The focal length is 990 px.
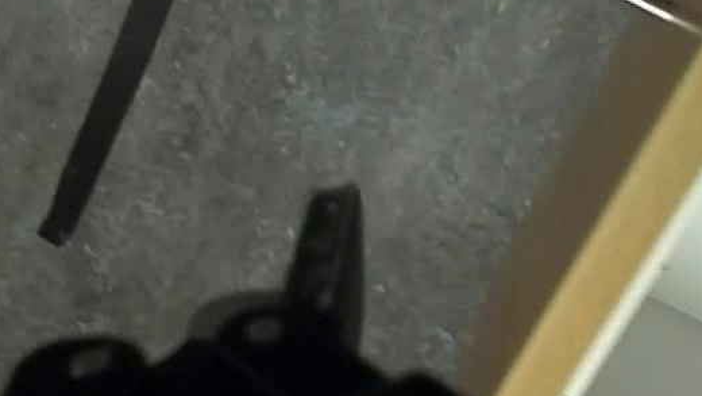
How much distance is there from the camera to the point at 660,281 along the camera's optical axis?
0.429 m

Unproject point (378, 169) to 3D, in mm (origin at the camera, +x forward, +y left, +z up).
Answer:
(1246, -36, 36)

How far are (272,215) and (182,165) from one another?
0.441 ft

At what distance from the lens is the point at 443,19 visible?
1133 millimetres

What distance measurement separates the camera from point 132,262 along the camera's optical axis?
1423mm

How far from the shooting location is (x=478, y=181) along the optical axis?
121.3 centimetres

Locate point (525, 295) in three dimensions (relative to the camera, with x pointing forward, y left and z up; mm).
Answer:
(352, -62, -34)

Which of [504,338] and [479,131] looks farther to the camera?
[479,131]

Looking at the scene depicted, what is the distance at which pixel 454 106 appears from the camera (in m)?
1.178

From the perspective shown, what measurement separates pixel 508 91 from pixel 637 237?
87.0 centimetres

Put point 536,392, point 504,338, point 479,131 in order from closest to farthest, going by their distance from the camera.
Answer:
point 536,392, point 504,338, point 479,131

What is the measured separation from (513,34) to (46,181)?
27.02 inches

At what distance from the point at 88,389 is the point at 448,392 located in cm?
3.8

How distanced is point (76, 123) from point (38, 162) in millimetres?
92

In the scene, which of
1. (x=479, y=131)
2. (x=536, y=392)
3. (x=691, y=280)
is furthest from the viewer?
(x=479, y=131)

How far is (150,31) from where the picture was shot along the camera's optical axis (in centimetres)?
125.2

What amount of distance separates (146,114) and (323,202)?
118.9 centimetres

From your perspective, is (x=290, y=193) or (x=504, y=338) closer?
(x=504, y=338)

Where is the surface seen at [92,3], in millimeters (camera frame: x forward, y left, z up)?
(1257, 324, 246)

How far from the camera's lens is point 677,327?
0.424 metres

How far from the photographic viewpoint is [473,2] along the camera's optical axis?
1112 millimetres

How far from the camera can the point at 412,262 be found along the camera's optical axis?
1.292 meters
